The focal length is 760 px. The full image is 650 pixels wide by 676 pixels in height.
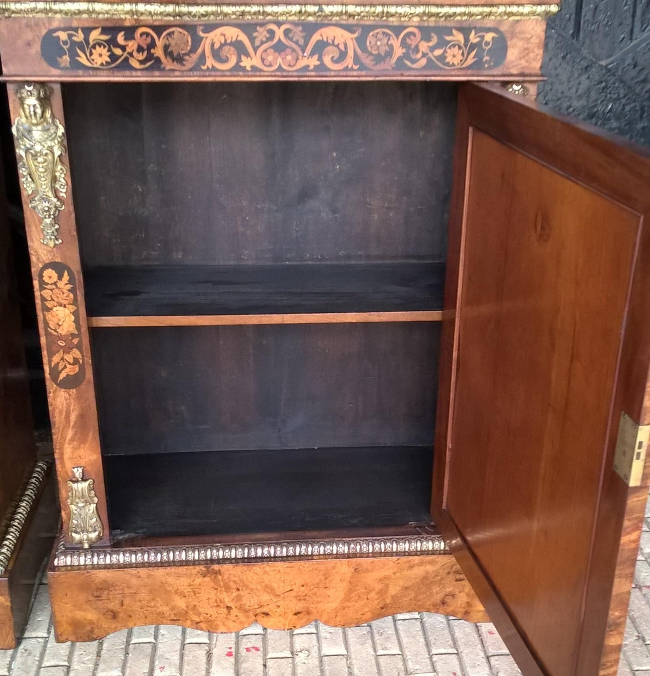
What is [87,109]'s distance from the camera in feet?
5.31

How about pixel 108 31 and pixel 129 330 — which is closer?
pixel 108 31

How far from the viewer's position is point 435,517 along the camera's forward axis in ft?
5.19

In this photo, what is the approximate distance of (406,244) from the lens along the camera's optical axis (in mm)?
1767

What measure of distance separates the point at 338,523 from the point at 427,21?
982 mm

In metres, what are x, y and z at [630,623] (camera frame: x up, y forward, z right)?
(-0.61, 1.62, 0.65)

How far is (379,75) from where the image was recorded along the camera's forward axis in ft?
4.00

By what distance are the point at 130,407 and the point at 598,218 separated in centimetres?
131

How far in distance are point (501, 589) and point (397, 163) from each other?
0.95 metres

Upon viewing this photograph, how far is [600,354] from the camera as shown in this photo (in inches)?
34.5

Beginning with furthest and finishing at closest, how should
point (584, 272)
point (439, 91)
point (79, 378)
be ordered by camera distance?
point (439, 91) → point (79, 378) → point (584, 272)

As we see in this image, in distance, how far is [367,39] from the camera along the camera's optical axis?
1197mm

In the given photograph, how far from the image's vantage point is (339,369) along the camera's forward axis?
188 centimetres

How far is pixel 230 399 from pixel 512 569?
2.99ft

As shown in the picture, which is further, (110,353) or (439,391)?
(110,353)

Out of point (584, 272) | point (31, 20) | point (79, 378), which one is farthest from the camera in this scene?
point (79, 378)

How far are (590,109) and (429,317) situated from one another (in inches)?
30.1

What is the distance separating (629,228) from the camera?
0.80 m

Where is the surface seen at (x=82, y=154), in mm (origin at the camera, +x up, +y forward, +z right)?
(395, 1646, -522)

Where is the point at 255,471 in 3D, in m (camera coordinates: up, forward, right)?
(-0.31, 1.79, -0.16)

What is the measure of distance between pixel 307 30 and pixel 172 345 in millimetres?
879

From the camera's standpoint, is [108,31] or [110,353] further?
[110,353]

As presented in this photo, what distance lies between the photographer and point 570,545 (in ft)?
3.20
